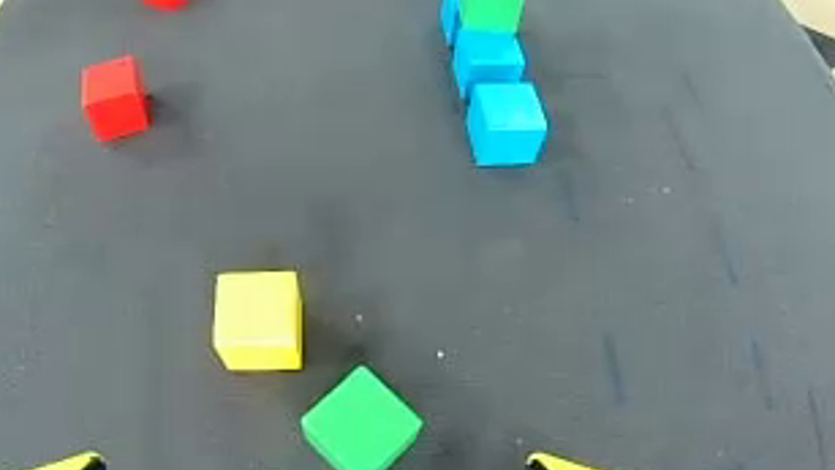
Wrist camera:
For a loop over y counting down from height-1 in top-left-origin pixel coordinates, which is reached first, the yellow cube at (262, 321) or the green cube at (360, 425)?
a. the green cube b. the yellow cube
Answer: a
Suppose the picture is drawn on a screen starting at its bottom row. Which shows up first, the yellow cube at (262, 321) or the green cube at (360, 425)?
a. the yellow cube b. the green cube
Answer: b
